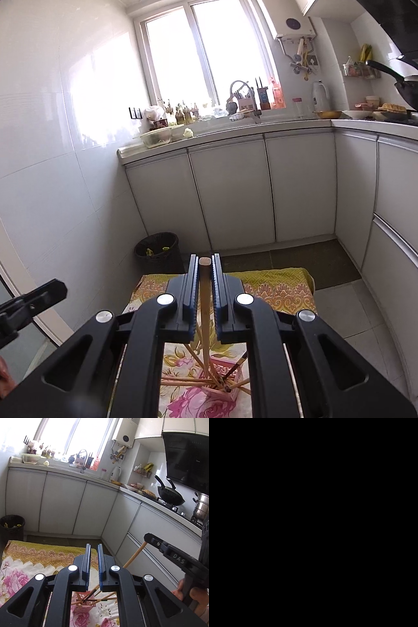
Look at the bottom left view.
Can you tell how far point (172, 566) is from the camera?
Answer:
Roughly 23.8 inches.
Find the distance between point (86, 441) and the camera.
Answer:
Roughly 51.4 inches.
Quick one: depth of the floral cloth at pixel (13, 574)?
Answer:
Roughly 12.3 inches.
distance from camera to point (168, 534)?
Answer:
Roughly 26.4 inches.
